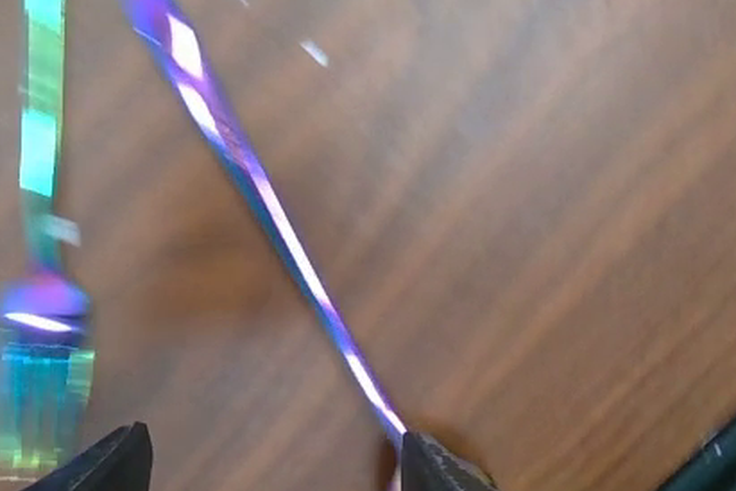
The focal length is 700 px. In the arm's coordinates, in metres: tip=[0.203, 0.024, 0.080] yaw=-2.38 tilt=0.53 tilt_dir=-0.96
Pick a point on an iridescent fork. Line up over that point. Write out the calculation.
Iridescent fork: at (43, 359)
Spot straight below the gripper: (262, 334)
Error right in the image ≈ -0.066 m
Error up in the image ≈ -0.006 m
Image right, in the arm's axes = (cos(yaw), sin(yaw)) = (cos(-2.38), sin(-2.38)) = (-0.724, -0.690)
Image up, in the arm's axes = (-sin(yaw), cos(yaw)) = (0.690, -0.724)
Move = error right × image right + error up × image up = -0.066 × (-0.724, -0.690) + (-0.006) × (0.690, -0.724) = (0.044, 0.050) m
Target = tip + move = (0.203, 0.024) + (0.044, 0.050) = (0.247, 0.074) m
Distance to move = √(0.044² + 0.050²) = 0.067 m
Lined up before the move (within 0.02 m)? 0.067 ≥ 0.02, so no
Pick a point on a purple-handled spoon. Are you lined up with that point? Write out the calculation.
Purple-handled spoon: at (151, 9)
Spot straight below the gripper: (262, 334)
Error right in the image ≈ -0.028 m
Error up in the image ≈ 0.092 m
Image right, in the arm's axes = (cos(yaw), sin(yaw)) = (cos(-2.38), sin(-2.38)) = (-0.724, -0.690)
Image up, in the arm's axes = (-sin(yaw), cos(yaw)) = (0.690, -0.724)
Move = error right × image right + error up × image up = -0.028 × (-0.724, -0.690) + 0.092 × (0.690, -0.724) = (0.084, -0.047) m
Target = tip + move = (0.203, 0.024) + (0.084, -0.047) = (0.287, -0.023) m
Distance to move = √(0.084² + (-0.047)²) = 0.096 m
Lined up (within 0.02 m)? 0.096 ≥ 0.02, so no
